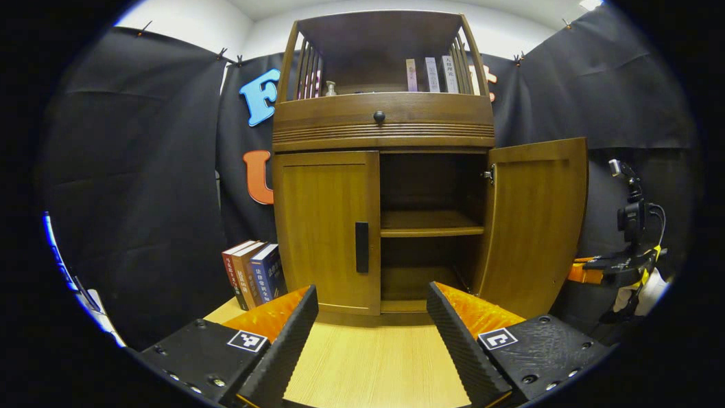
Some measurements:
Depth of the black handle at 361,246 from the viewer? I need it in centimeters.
48.4 centimeters
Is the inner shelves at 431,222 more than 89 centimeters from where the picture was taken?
no
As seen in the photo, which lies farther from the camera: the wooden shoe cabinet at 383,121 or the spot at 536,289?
the wooden shoe cabinet at 383,121
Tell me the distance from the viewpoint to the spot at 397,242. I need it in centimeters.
88.2 centimeters
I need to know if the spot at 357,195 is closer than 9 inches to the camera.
no
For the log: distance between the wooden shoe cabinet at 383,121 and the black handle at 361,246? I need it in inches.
12.6 inches
